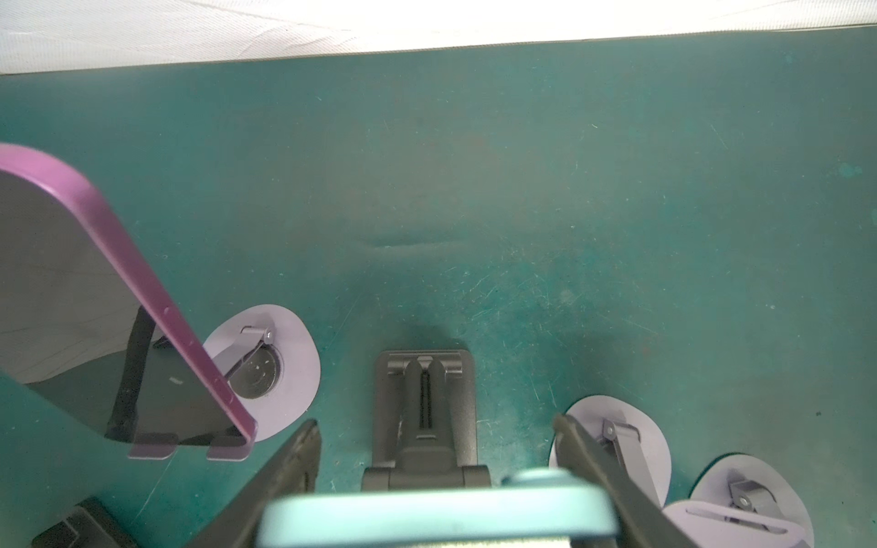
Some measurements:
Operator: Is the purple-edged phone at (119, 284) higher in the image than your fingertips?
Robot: yes
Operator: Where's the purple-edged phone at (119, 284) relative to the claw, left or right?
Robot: left
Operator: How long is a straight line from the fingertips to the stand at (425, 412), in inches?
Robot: 2.4
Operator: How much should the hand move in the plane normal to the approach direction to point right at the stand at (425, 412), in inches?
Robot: 0.1 to the left / 1.6 down
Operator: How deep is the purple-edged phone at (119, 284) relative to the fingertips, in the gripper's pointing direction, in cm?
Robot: 1.1
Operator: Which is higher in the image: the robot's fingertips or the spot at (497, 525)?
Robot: the robot's fingertips
